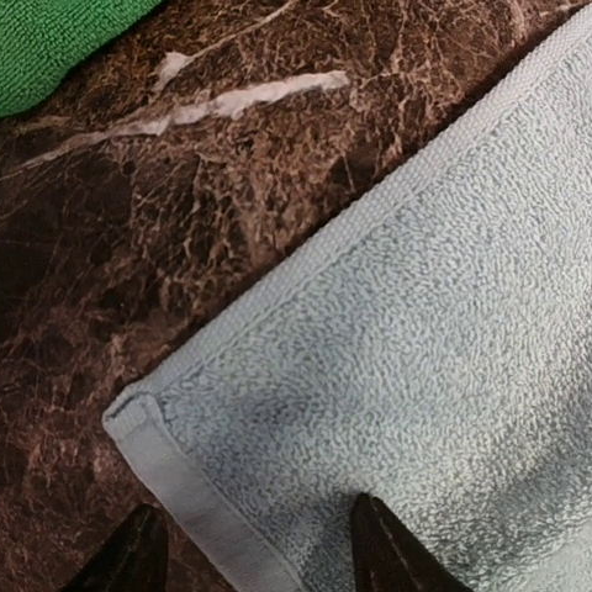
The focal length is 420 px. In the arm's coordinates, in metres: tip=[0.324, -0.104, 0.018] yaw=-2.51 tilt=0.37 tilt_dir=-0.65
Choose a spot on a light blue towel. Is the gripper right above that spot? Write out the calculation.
Light blue towel: at (445, 358)
Where the gripper would land: (261, 514)
Offset right in the picture ≈ 0.043 m
Offset up in the picture ≈ 0.040 m
Picture right, in the arm's axes = (cos(yaw), sin(yaw)) = (cos(-2.51), sin(-2.51)) = (-0.807, -0.590)
Picture up, in the arm's axes = (-sin(yaw), cos(yaw)) = (0.590, -0.807)
Move = offset right × picture right + offset up × picture up = 0.043 × (-0.807, -0.590) + 0.040 × (0.590, -0.807) = (-0.011, -0.058) m
New position = tip + move = (0.324, -0.104) + (-0.011, -0.058) = (0.313, -0.162) m
Length of the move = √((-0.011)² + (-0.058)²) = 0.059 m
Lined up (within 0.02 m)? 0.059 ≥ 0.02, so no
